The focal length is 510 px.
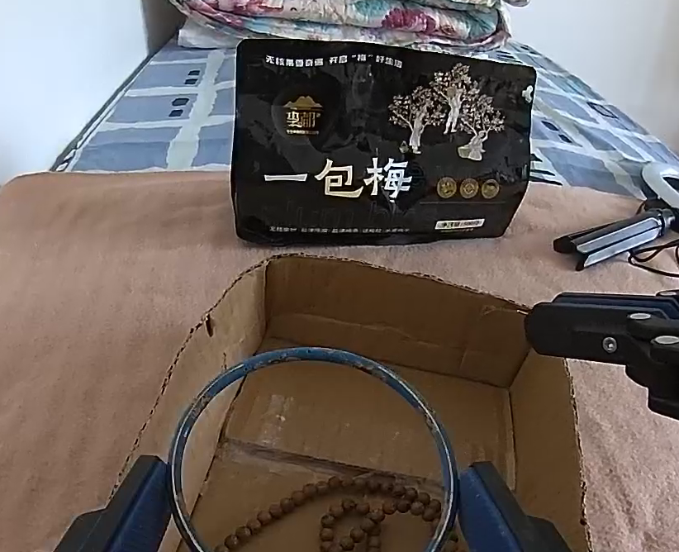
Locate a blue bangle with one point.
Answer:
(314, 482)

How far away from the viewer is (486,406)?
279mm

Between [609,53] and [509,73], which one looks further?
[609,53]

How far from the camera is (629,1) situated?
134.0 centimetres

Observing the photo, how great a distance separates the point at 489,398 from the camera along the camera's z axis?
28.4 cm

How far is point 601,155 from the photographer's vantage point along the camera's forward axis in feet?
2.289

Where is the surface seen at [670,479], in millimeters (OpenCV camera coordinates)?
(208, 118, 249)

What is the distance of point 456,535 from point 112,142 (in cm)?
56.0

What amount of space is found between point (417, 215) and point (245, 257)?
0.443 ft

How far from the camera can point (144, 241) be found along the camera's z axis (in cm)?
37.6

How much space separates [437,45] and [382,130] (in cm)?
78.8

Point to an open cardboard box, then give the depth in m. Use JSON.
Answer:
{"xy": [545, 426], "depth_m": 0.229}

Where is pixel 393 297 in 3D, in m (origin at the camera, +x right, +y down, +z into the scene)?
(0.030, 0.011, 0.278)

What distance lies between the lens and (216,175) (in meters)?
0.456

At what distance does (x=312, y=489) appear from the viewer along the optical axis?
22.4 cm

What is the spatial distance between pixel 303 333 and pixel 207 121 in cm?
42.6

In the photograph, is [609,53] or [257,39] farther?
[609,53]

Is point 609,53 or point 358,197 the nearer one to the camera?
point 358,197

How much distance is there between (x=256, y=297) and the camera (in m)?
0.277
